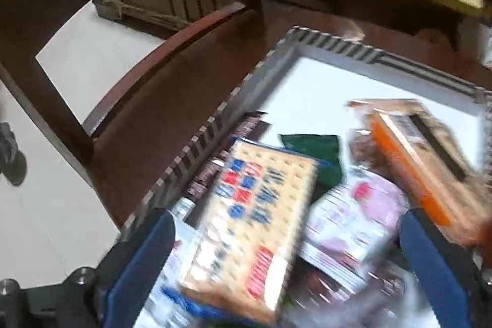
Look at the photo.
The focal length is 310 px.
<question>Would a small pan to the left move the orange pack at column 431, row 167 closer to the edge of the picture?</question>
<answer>Yes</answer>
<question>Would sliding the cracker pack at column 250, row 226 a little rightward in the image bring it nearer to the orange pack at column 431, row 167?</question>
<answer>Yes</answer>
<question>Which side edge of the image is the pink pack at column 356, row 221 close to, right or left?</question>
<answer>Right</answer>
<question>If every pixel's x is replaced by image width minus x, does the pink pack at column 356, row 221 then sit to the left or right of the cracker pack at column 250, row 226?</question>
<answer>Left</answer>
